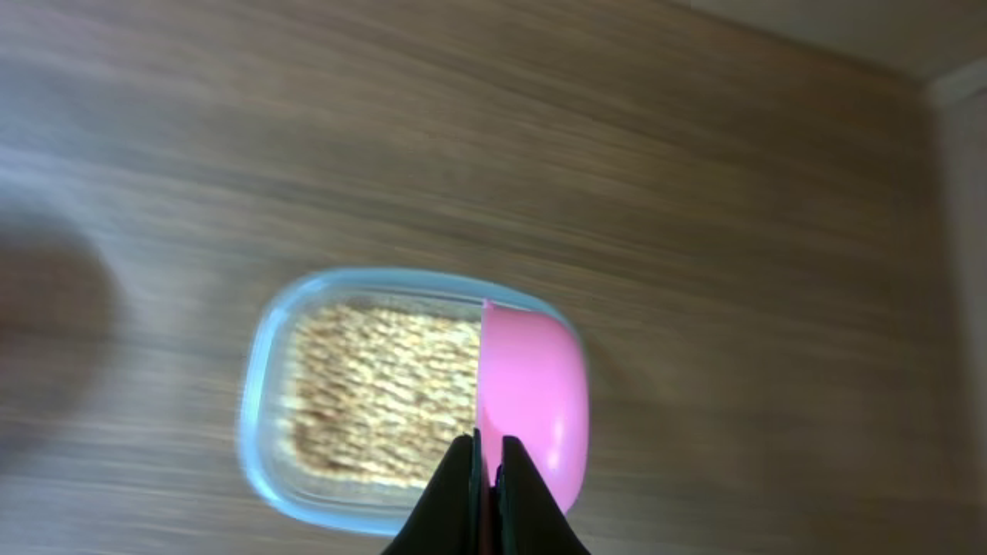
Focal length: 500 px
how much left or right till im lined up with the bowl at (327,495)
Left 7.4 centimeters
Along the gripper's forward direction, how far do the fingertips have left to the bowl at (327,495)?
9.3 centimeters
